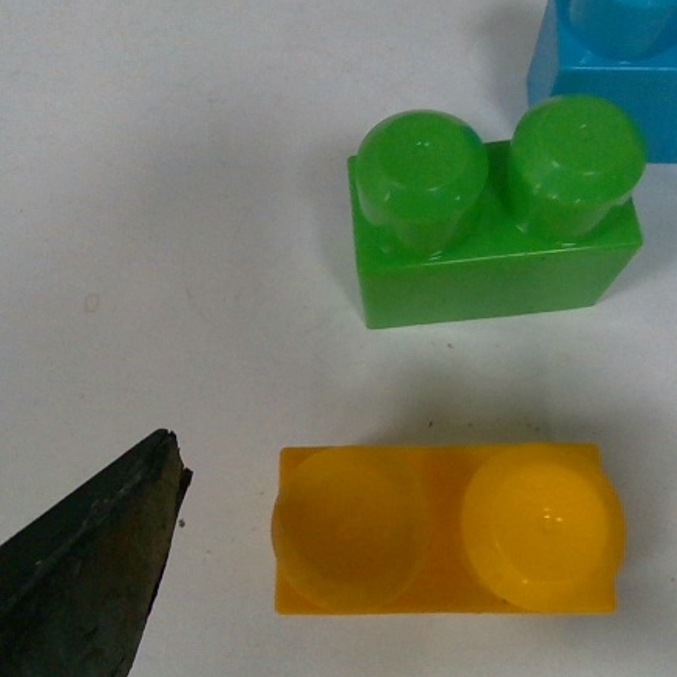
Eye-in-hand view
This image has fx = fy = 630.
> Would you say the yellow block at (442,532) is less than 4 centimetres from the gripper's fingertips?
yep
